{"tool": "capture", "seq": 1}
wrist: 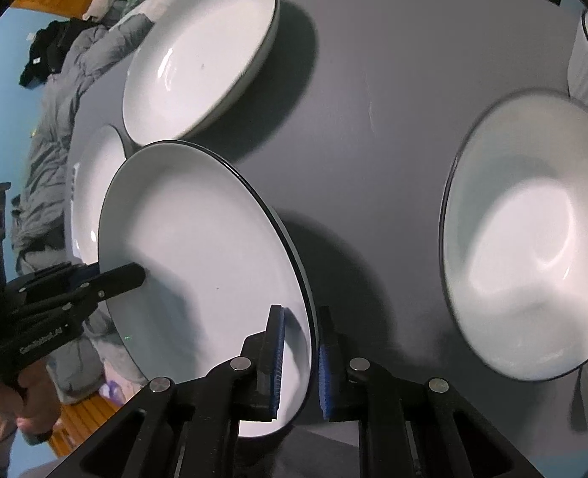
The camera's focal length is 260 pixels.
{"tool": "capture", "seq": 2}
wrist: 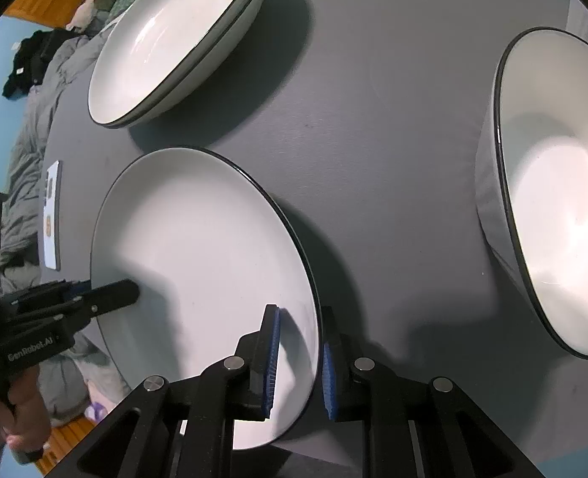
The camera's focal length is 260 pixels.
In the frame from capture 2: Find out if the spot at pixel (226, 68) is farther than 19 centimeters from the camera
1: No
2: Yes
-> 1
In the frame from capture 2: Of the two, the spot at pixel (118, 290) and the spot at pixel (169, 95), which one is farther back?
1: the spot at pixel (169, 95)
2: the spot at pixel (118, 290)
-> 2
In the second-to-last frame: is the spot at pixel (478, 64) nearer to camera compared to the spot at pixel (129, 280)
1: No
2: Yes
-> 2
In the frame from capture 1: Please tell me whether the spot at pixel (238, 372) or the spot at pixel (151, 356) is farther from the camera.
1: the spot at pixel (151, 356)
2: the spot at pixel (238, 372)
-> 1
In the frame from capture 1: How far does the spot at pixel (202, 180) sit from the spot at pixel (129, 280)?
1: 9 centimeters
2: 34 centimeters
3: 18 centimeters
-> 1
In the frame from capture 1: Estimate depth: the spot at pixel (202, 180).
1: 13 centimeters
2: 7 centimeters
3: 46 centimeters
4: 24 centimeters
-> 1
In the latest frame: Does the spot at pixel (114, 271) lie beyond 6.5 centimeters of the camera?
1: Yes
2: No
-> 1
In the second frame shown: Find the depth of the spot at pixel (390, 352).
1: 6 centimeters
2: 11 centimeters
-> 2
